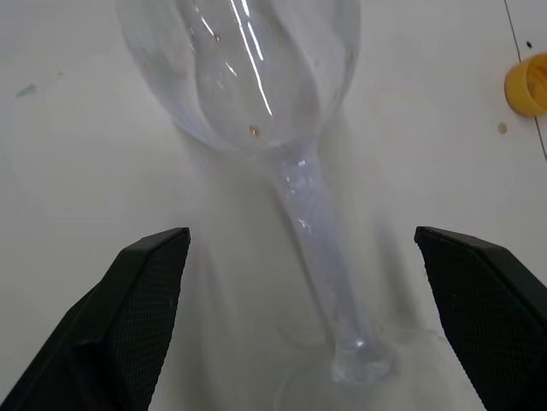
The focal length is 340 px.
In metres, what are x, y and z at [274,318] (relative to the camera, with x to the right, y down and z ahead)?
(0.001, 0.041, 0.124)

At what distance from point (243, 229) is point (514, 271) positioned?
82 mm

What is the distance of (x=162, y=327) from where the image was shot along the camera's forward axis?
0.252ft

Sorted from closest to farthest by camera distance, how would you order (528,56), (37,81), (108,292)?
(108,292), (37,81), (528,56)

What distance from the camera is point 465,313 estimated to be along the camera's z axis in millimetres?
77

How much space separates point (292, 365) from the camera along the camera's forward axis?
0.402 feet

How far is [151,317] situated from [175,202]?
0.058m

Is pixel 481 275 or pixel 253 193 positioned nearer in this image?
pixel 481 275

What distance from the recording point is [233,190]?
0.410 feet

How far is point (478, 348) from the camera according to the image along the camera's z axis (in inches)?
2.85

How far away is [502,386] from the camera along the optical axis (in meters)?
0.066

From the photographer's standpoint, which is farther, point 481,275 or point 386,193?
point 386,193

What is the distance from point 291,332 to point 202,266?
0.133 feet

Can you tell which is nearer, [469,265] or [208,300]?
[469,265]

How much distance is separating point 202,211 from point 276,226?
0.028 m

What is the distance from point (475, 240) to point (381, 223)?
52mm

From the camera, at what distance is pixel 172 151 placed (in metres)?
0.123

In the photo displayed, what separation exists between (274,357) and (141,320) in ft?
0.227

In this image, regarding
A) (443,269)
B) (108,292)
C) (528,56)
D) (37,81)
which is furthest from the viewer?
(528,56)

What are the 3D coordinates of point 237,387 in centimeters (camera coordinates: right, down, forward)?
(-1.2, 6.3, 11.7)

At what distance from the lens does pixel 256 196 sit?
12.6 cm

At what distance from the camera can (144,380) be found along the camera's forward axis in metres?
0.067

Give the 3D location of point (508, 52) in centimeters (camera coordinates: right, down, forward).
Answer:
(12.6, -8.1, 17.9)
